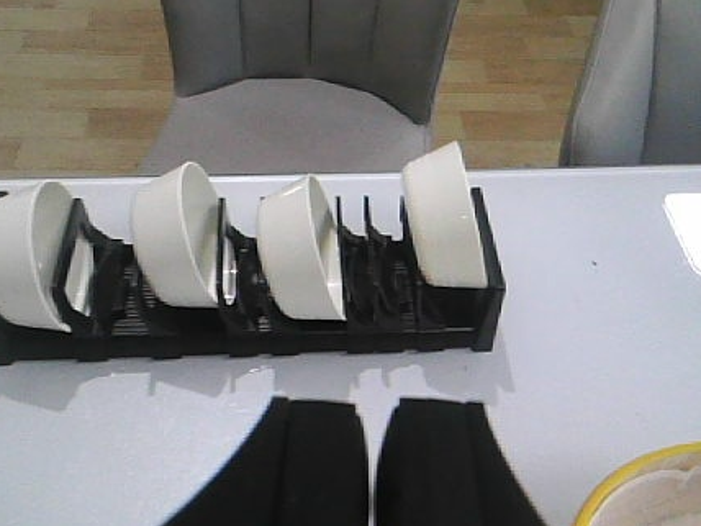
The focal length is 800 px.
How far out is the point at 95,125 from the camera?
2328 millimetres

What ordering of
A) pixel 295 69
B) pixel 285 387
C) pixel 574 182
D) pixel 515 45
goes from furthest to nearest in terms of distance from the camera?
pixel 515 45
pixel 295 69
pixel 574 182
pixel 285 387

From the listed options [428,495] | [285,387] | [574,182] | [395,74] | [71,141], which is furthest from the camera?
[71,141]

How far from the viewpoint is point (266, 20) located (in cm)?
145.8

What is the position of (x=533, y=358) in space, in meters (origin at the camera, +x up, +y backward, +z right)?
(-0.080, -0.670, 0.154)

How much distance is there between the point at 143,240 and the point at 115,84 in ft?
6.59

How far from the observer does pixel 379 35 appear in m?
1.39

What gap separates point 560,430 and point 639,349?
0.12 meters

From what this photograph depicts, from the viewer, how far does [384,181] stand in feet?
2.67

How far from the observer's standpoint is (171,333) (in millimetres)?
645

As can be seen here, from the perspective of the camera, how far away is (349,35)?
4.707 ft

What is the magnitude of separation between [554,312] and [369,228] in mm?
180

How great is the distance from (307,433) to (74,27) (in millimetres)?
2850

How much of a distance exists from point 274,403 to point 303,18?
1414mm

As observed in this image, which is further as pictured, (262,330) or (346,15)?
(346,15)

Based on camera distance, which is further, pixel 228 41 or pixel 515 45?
pixel 515 45

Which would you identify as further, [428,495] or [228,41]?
[228,41]

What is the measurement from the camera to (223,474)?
9.4cm

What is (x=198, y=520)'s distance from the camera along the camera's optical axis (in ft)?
0.28

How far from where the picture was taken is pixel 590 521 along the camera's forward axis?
0.42m

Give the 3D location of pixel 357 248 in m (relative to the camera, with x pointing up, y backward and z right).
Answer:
(0.013, -0.713, 0.007)

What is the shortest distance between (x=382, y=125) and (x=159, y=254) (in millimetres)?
851

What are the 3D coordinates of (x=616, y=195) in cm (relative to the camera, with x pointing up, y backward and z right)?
(6.9, -81.8, 27.3)
